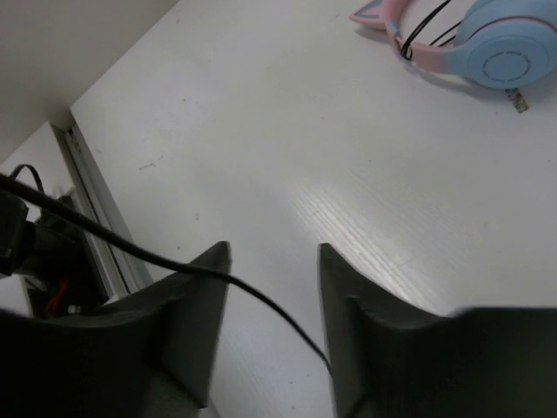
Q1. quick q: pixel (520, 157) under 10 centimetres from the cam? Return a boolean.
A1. False

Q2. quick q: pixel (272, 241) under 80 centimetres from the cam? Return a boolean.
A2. True

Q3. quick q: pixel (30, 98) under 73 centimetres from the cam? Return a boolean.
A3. True

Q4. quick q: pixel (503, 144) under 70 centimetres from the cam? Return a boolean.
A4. True

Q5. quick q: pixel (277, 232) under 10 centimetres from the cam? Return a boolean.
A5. False

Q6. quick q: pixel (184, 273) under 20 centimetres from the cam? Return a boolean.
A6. True

